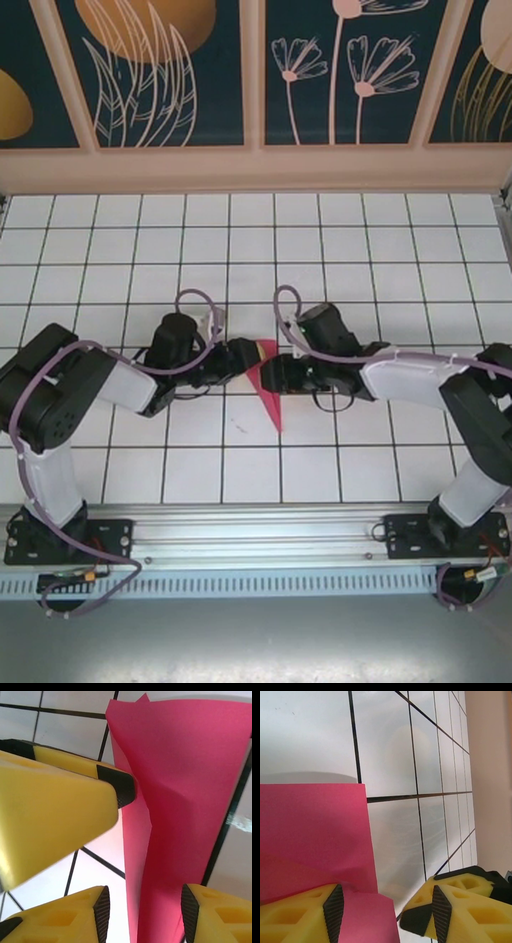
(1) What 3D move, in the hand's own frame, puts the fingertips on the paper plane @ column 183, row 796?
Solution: 2.1 cm right / 3.3 cm up / 3.9 cm forward.
